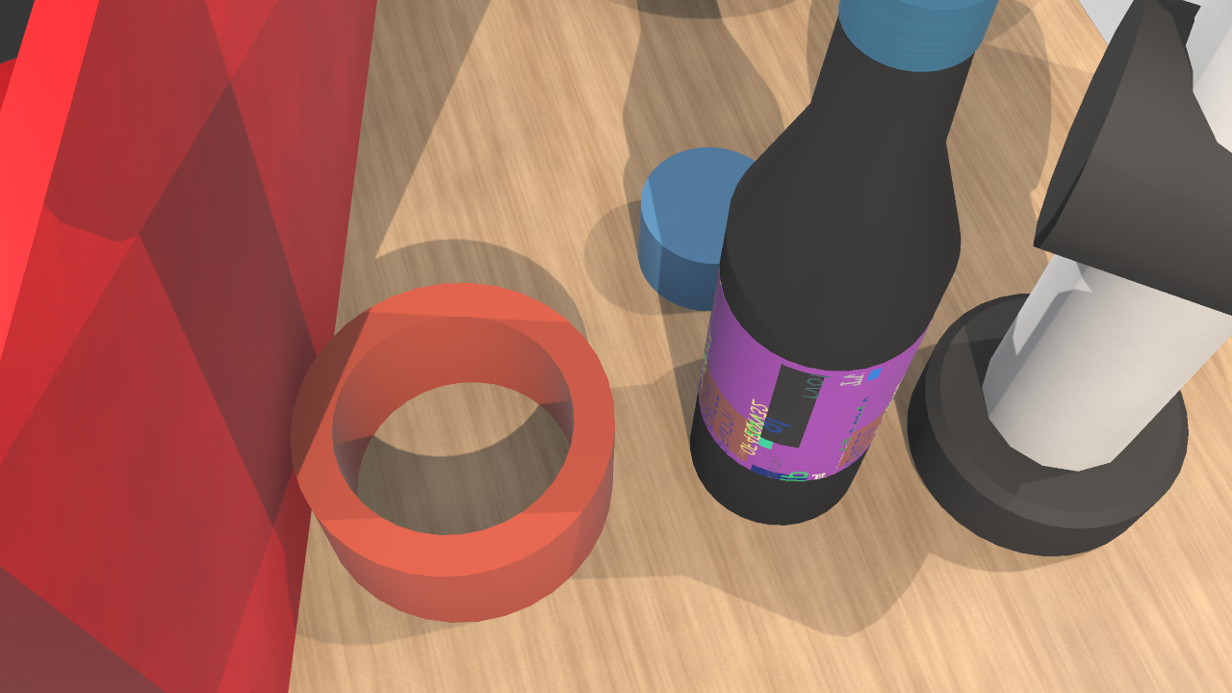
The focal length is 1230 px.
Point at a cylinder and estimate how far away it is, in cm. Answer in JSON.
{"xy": [687, 222], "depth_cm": 44.2}
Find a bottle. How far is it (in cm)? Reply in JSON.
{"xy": [834, 263], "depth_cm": 28.9}
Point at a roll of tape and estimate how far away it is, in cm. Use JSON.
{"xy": [415, 364], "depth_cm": 42.5}
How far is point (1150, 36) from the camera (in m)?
0.28
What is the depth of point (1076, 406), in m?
0.36
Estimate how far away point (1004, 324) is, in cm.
42.2
